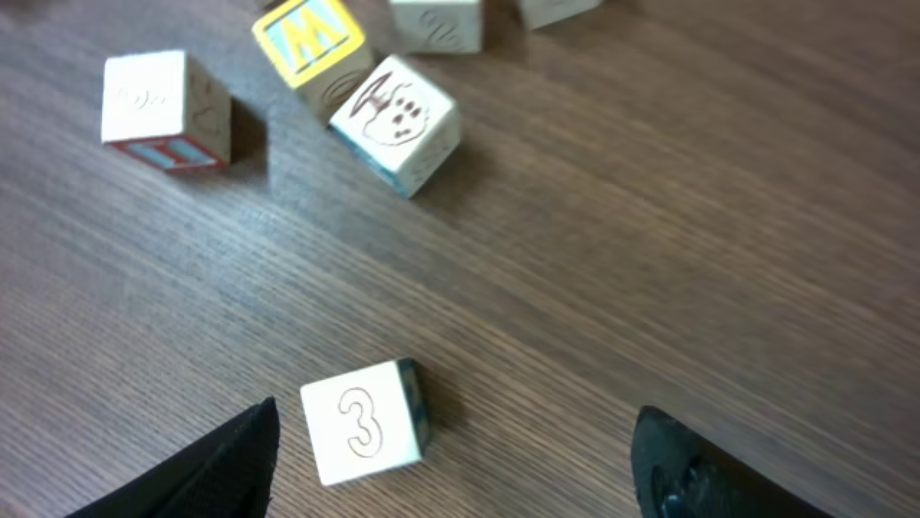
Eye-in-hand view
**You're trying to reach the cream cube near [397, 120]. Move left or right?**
left

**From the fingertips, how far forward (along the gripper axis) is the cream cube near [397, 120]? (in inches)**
3.2 in

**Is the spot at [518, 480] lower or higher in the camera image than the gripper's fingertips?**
lower

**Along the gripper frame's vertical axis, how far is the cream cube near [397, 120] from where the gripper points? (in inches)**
up by 1.9 in

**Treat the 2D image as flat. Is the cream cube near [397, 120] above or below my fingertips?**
above

